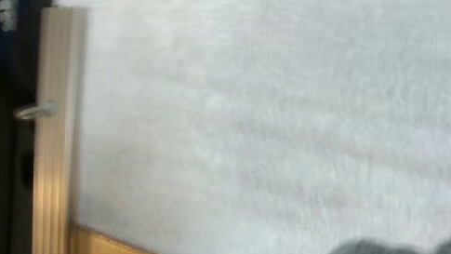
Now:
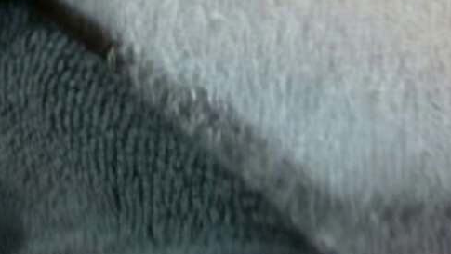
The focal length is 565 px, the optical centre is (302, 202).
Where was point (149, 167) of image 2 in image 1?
out of view
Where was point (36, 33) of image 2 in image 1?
out of view
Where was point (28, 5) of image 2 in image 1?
out of view
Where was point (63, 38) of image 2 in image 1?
out of view
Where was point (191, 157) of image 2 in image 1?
out of view
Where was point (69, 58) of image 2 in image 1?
out of view
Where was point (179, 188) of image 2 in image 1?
out of view
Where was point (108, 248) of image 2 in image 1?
out of view
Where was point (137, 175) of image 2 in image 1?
out of view
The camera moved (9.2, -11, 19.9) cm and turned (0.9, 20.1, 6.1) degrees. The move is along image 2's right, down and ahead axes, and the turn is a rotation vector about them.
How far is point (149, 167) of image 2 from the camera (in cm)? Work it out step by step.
Match in image 1: out of view, so can't triangulate
Depth by eye ~ 13.1 cm
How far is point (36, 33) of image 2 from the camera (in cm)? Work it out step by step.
Match in image 1: out of view, so can't triangulate
Depth by eye ~ 13.2 cm
